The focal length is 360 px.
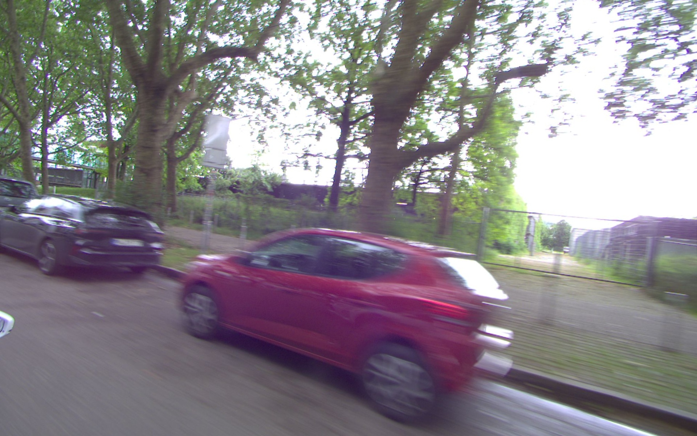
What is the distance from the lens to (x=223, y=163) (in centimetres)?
872

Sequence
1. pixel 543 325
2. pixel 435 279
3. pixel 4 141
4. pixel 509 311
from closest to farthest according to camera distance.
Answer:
pixel 435 279, pixel 543 325, pixel 509 311, pixel 4 141

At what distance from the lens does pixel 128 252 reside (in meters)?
6.78

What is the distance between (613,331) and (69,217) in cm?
1027

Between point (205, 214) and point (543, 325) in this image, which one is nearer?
point (543, 325)

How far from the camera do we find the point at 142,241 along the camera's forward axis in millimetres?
7009

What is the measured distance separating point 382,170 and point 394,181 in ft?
1.07

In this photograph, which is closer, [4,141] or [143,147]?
[143,147]

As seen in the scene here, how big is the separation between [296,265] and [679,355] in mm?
6187

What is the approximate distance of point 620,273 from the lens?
17.2 m

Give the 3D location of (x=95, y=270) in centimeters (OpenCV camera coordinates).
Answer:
(-531, 86, 746)

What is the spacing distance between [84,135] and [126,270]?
40365 millimetres

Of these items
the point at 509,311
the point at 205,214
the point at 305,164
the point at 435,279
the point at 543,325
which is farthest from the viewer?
the point at 305,164

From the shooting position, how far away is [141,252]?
7000 mm

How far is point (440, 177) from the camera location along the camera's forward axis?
2818cm

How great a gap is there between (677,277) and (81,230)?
17.1 meters

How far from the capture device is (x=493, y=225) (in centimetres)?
2098

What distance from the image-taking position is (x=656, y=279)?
13.3 meters

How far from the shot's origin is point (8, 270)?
6.46m

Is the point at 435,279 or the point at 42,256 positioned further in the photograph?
the point at 42,256

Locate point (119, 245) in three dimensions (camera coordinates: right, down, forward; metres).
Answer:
(-4.24, 0.30, 6.60)

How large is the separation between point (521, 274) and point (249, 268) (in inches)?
554

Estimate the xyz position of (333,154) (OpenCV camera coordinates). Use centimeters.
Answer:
(-127, -539, 2744)
